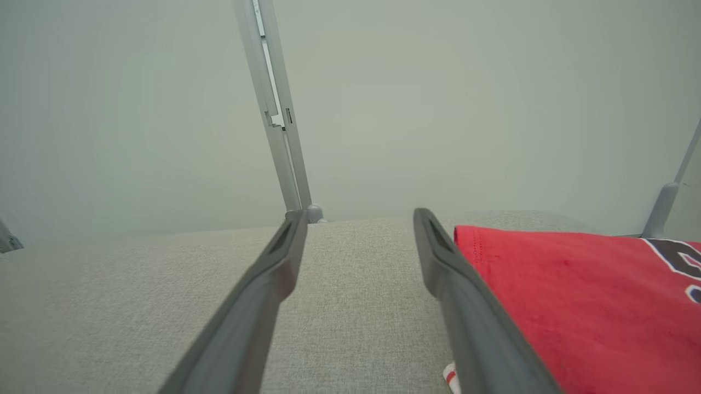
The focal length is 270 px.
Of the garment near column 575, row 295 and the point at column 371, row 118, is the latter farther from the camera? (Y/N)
Y

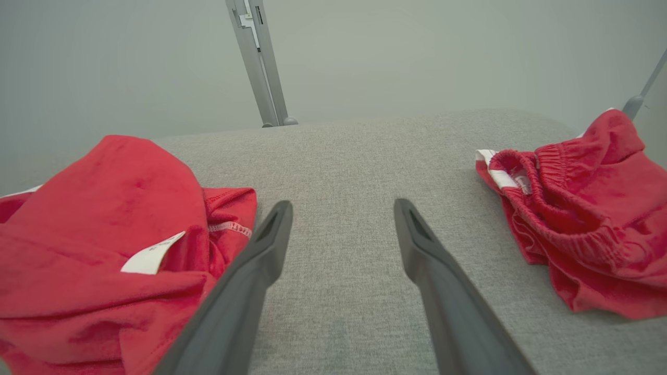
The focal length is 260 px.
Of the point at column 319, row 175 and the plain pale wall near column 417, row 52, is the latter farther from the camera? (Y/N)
Y

